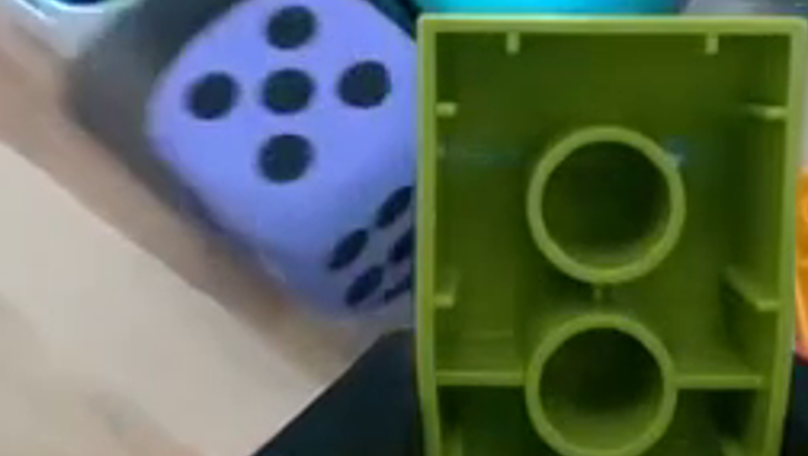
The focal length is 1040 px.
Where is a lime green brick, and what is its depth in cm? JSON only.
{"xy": [610, 123], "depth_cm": 9.8}
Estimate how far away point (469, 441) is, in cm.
10.0
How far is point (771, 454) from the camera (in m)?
0.090
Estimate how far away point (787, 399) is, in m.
0.090
